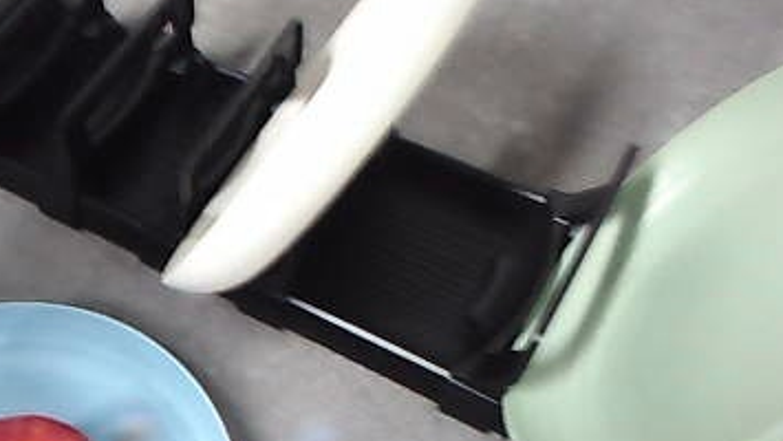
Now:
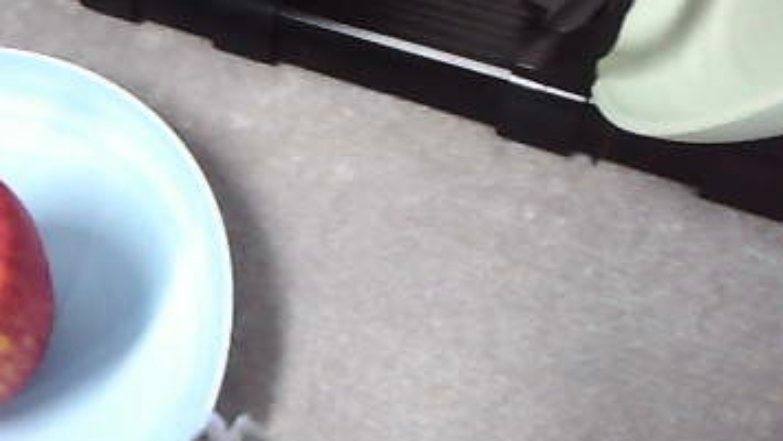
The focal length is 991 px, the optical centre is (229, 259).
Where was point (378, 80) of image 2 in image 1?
[356, 355]
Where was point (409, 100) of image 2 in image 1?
[377, 372]
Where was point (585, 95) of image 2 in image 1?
[499, 402]
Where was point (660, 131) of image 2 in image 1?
out of view
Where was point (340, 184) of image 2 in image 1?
[323, 435]
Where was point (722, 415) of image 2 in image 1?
out of view
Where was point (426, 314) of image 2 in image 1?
out of view
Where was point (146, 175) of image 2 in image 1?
[184, 420]
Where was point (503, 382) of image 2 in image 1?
out of view
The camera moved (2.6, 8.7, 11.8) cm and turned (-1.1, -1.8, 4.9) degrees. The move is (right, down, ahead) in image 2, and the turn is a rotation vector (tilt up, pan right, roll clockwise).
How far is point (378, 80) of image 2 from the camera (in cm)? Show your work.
Match in image 1: (356, 355)
Lens distortion: small
Corrected for the turn = (356, 355) rotated by (1.1, 1.8, -4.9) degrees = (394, 324)
Shift in y = 324 - 80 = 244 px
Pixels from centre = 324 - 259 = 65 px
Depth = (focal length × move down - pixels from centre × move ahead) / shift = (991 × 8.7 - 65 × 11.8) / 244 = (8621.7 - 767) / 244 = 7854.7 / 244 = 32.2 cm
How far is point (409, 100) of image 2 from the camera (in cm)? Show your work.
Match in image 1: (377, 372)
Lens distortion: small
Corrected for the turn = (377, 372) rotated by (1.1, 1.8, -4.9) degrees = (417, 339)
Shift in y = 339 - 100 = 239 px
Pixels from centre = 339 - 259 = 80 px
Depth = (focal length × move down - pixels from centre × move ahead) / shift = (991 × 8.7 - 80 × 11.8) / 239 = (8621.7 - 944) / 239 = 7677.7 / 239 = 32.1 cm
